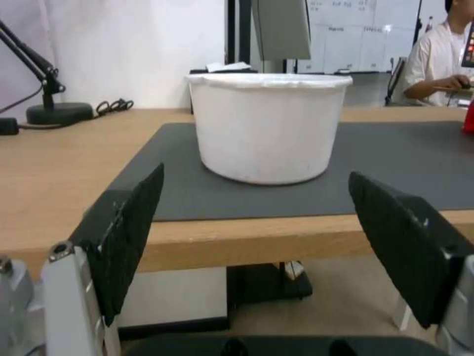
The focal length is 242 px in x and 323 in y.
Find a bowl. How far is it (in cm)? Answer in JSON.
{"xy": [268, 125], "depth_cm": 26.8}
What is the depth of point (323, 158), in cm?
32.1
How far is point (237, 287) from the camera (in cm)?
123.8
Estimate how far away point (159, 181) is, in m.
0.127
